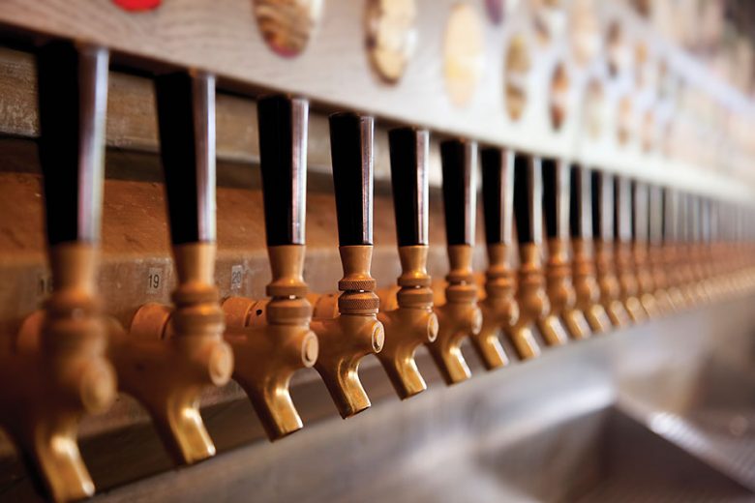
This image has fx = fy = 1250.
Can u tell how long the tap handle seen at (73, 138) is
Give it in cm. Round it.
=> 9 cm
What's the actual width across the tap handle seen at (73, 138)? Give it in cm. Round it.
=> 3 cm
Please compute the straight-line distance between the tap lever seen at (188, 153) and the tap handle seen at (73, 138). Give it in cm. Round it.
=> 7 cm
What would you say the width of the tap lever seen at (188, 153) is? Give it in cm. Round it.
=> 3 cm
the beer tap seen at (196, 310) vs the tap lever seen at (188, 153), which is bigger irl
=> The beer tap
For a two-finger grasp, how wide is the beer tap seen at (196, 310)? Give it in cm. Round it.
=> 4 cm
Let me know the depth of the tap lever seen at (188, 153). Give it in cm. Round it.
=> 65 cm
